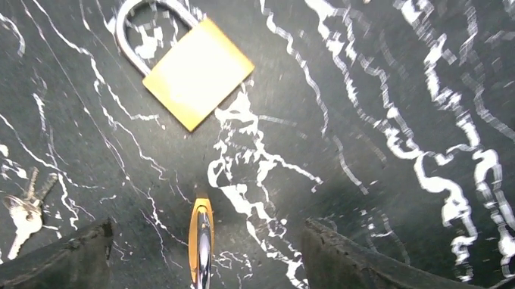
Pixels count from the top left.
Query: If a line-scan sensor read this frame column by column starting from the right edge, which would it capture first, the key located at 26,212 or the brass padlock located at 199,74?
Result: the brass padlock
Query: If this image were a map with north pointing down, which of the key located at 26,212 or the brass padlock located at 199,74 would lie further north?
Result: the key
Query: Treating the picture as a map oriented with north at the top, which is further south: the brass padlock located at 199,74 or the key located at 26,212?
Result: the key
Query: Once the picture is given a quarter turn to the left, is the brass padlock located at 199,74 positioned higher or lower than the key located at 26,212?
Result: higher
